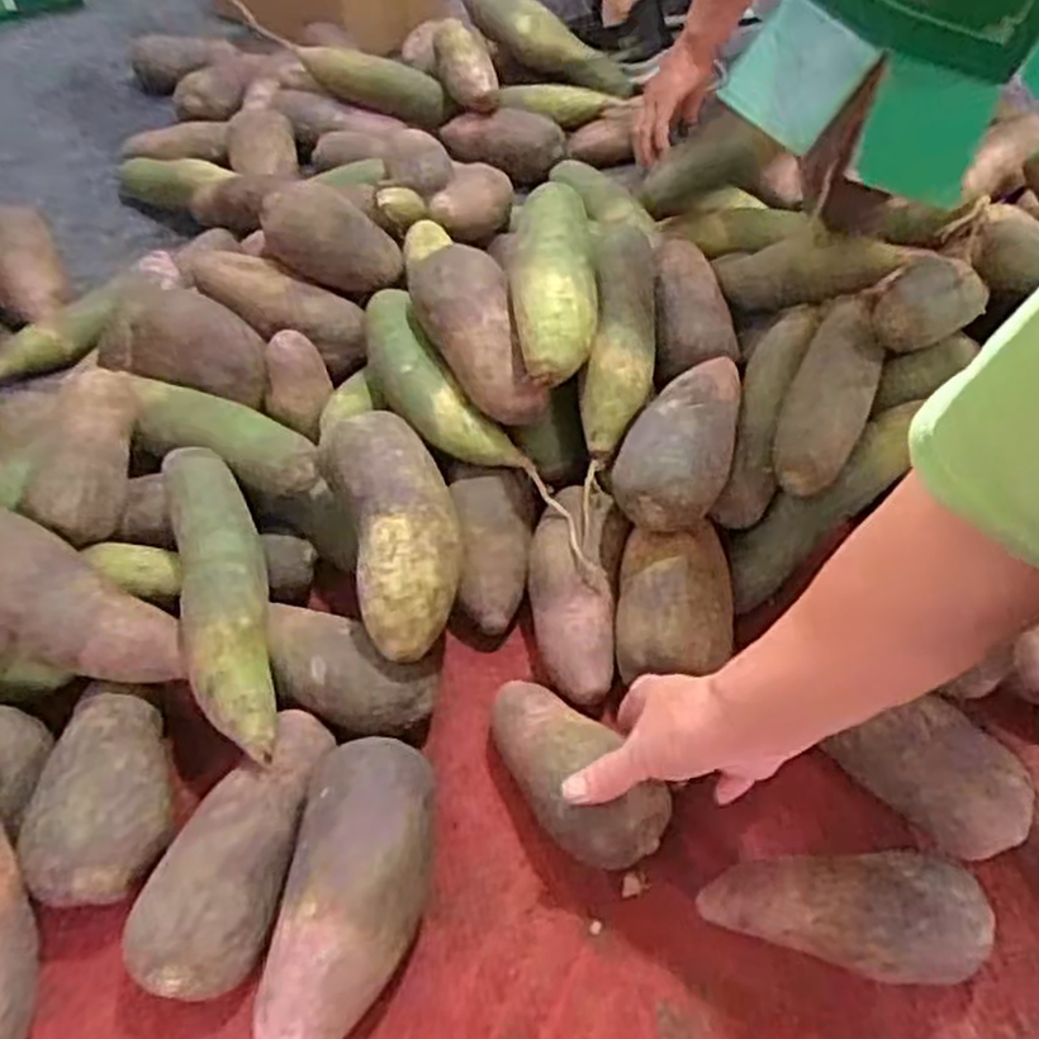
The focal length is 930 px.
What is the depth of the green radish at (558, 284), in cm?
66.7
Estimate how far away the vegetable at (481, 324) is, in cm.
67.0
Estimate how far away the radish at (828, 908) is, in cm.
51.4
